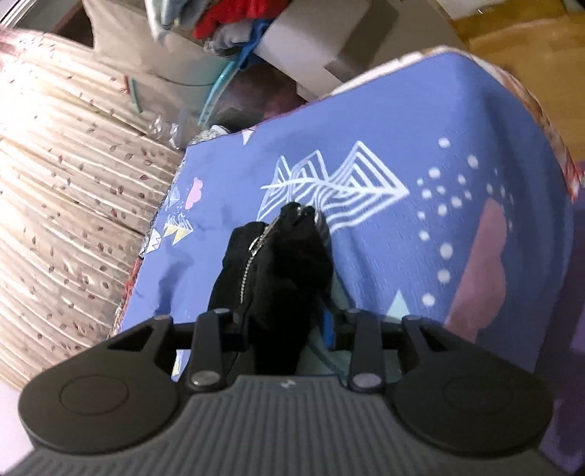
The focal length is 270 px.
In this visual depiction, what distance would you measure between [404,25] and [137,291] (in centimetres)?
77.9

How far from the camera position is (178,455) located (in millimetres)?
33

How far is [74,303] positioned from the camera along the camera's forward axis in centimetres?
104.8

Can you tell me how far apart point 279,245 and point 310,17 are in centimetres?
36.2

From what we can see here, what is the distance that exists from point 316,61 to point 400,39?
0.551 ft

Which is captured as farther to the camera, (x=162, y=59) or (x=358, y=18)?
(x=162, y=59)

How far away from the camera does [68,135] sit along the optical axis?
3.015 feet

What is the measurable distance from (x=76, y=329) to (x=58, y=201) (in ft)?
2.206

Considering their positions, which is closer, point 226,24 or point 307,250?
point 307,250

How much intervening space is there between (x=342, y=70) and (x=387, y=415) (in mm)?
440

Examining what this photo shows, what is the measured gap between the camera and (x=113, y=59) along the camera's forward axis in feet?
1.542

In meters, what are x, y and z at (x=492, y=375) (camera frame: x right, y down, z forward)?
(0.052, 0.035, 0.048)

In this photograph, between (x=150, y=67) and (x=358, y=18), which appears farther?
(x=150, y=67)

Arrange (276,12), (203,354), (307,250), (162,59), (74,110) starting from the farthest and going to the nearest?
(74,110) > (162,59) > (276,12) > (307,250) > (203,354)

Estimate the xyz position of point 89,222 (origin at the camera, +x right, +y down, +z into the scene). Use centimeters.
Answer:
(-94.9, -7.9, 103.3)

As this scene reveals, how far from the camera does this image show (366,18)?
0.320 m

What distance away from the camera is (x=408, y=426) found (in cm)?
4.0

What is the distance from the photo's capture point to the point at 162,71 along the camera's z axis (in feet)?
1.673

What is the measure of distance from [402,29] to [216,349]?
1.784 ft

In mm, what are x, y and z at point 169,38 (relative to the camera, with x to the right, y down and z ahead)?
(-238, -397, 391)

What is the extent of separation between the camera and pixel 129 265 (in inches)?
45.48

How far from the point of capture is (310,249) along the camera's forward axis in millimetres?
150

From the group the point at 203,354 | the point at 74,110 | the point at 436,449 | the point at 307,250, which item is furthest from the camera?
the point at 74,110
